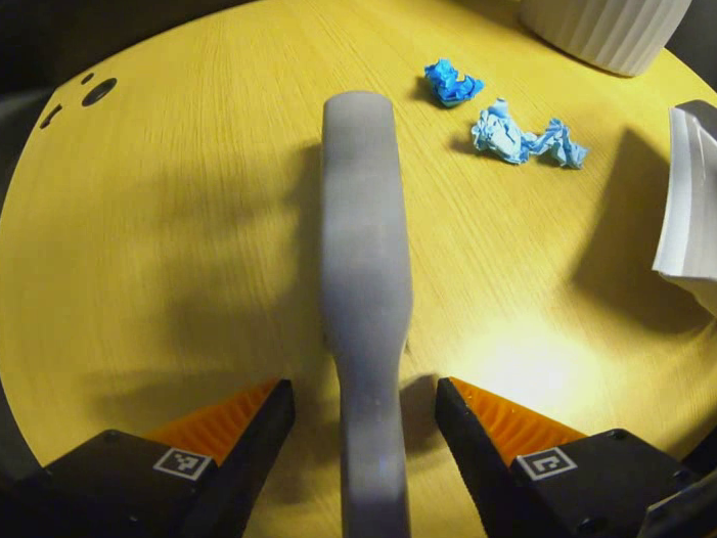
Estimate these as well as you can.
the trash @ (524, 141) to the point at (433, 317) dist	5.7 inches
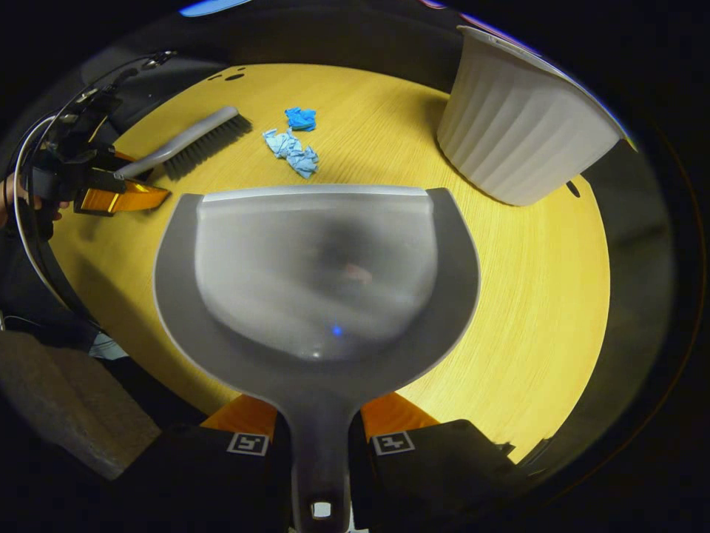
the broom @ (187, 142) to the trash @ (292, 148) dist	5.2 inches
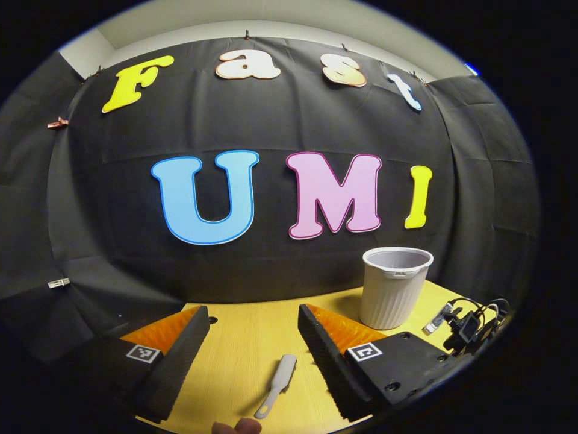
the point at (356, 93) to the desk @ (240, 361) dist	40.8 inches
